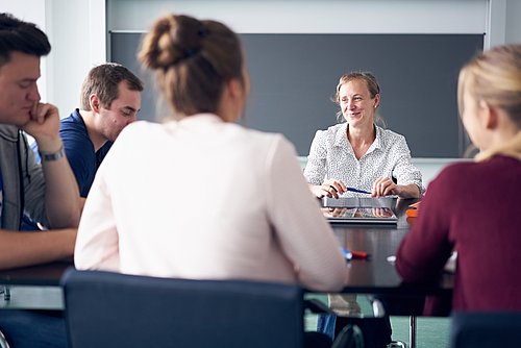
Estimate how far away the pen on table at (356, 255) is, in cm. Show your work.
Edges: (343, 252), (369, 256)
Physical size ≈ 7.9 cm
Apparent size = sqrt((369 - 343)^2 + (256 - 252)^2) = 26 px
Focal length ≈ 1130 px
Distance = focal length * physical size / apparent size = 1130 * 7.9 / 26 = 343.3 cm
